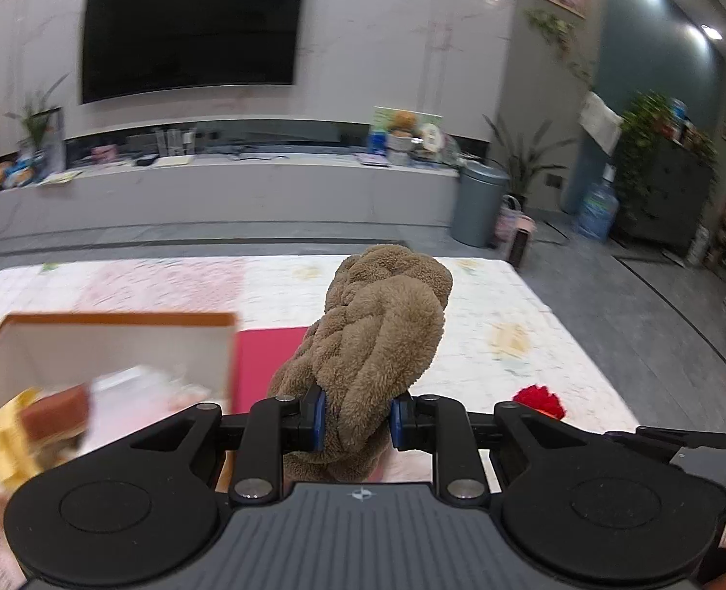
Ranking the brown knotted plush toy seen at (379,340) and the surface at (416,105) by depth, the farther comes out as the surface at (416,105).
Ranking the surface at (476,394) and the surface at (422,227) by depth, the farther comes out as the surface at (422,227).
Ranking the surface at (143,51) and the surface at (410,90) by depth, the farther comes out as the surface at (410,90).
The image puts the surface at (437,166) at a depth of 1.87 m.
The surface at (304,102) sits 1.69 m from the camera.
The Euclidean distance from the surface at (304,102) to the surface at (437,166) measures 0.80 m.
